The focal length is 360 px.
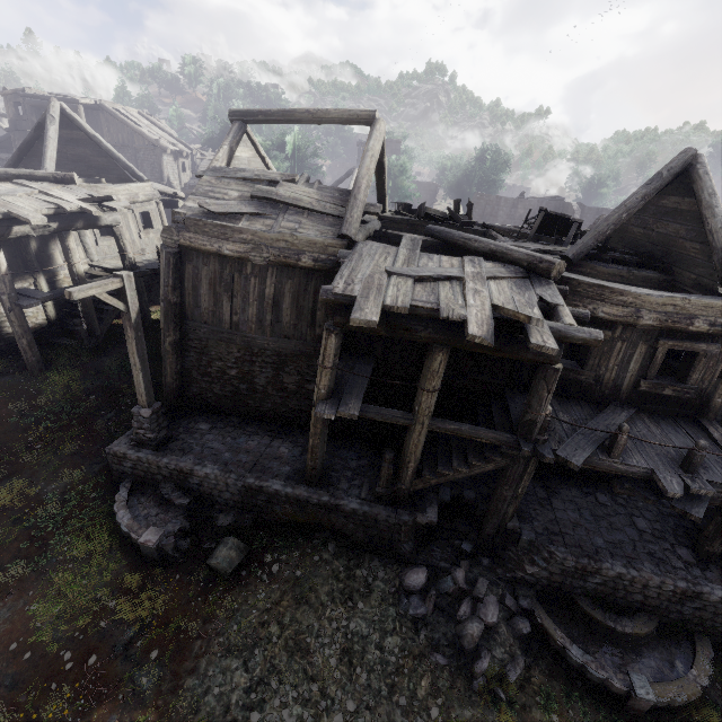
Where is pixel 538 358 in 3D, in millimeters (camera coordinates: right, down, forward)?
(3486, -55, 7082)

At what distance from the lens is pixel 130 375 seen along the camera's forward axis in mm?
13758

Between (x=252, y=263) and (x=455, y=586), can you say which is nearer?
(x=455, y=586)

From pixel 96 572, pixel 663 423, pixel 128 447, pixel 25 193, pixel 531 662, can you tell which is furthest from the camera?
pixel 25 193

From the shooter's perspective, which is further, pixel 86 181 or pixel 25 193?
pixel 86 181

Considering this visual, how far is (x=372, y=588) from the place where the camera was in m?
8.66

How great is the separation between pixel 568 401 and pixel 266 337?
836cm

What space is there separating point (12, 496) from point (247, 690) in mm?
8033

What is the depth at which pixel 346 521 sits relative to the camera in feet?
29.5

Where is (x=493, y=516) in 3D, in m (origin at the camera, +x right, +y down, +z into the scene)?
(3.22, 3.77, 8.77)

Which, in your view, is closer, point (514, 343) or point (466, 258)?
point (514, 343)

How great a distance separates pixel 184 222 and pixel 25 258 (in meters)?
8.37

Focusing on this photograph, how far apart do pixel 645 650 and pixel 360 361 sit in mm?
9003

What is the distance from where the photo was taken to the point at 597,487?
1041cm

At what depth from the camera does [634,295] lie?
8.39 meters

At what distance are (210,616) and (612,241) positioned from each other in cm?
1770

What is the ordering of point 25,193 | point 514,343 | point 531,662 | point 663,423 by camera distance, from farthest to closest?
point 25,193, point 663,423, point 531,662, point 514,343

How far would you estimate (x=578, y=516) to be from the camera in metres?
9.38

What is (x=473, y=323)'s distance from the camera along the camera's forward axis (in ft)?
20.6

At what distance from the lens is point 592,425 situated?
336 inches

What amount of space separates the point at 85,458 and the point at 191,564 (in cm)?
509

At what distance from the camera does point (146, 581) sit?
8.17 meters

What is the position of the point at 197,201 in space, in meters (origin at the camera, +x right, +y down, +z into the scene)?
(-4.45, -4.36, 9.85)
